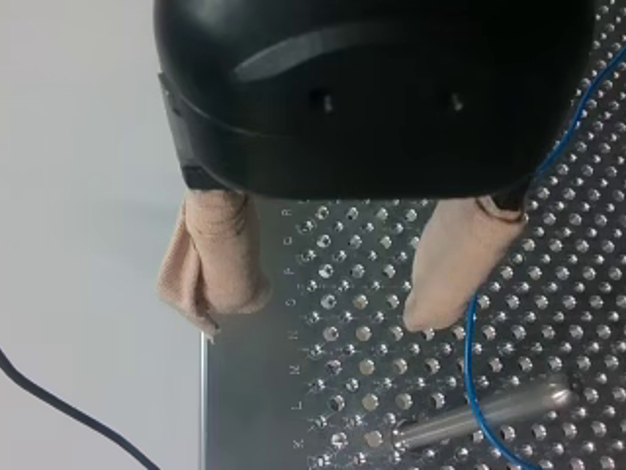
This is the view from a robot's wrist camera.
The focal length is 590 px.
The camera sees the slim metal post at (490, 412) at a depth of 0.23 metres.
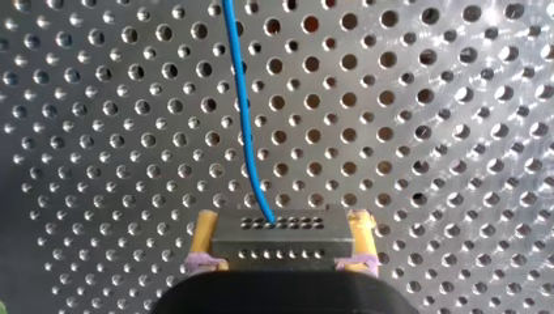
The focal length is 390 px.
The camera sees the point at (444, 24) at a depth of 0.20 metres.
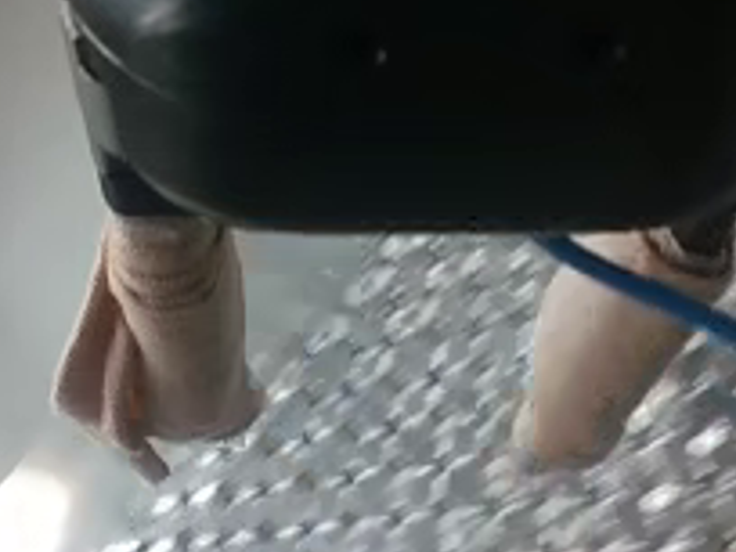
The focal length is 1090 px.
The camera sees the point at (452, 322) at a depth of 0.33 metres.
